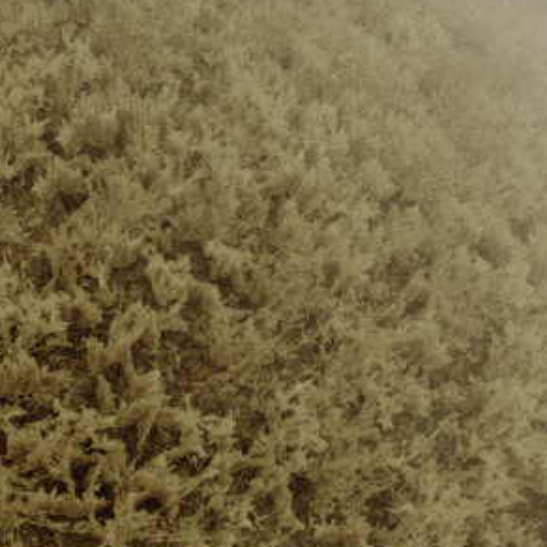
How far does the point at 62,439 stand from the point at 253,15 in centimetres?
429

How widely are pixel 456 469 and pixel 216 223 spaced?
2.45m

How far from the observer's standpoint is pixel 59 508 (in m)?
3.13

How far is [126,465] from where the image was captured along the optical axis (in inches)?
137

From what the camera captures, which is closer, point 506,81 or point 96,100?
point 96,100

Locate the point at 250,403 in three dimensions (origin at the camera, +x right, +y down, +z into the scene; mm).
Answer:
(-139, 867, 3947)

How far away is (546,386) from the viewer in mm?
4423

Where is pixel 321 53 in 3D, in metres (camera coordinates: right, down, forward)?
(0.51, -2.18, 6.10)

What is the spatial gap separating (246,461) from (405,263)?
8.35 ft

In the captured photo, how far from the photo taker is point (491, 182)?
6.09 metres

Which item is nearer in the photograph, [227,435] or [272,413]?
[227,435]

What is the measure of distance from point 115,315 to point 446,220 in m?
3.03

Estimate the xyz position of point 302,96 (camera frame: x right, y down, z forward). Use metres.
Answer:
(0.31, -1.71, 5.95)

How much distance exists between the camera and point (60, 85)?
4.37m

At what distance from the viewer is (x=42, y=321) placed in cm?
337

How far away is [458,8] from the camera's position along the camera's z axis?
800 centimetres

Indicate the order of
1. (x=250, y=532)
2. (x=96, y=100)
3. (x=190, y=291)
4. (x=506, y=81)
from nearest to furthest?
(x=250, y=532), (x=190, y=291), (x=96, y=100), (x=506, y=81)

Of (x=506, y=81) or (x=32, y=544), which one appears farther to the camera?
(x=506, y=81)

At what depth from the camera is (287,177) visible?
512 centimetres

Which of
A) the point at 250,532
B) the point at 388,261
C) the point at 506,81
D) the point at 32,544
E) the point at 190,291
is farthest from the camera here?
the point at 506,81

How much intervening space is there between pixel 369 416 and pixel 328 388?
44cm

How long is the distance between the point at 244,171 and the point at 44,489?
7.70 feet

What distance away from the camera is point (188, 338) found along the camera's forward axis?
4.11 meters
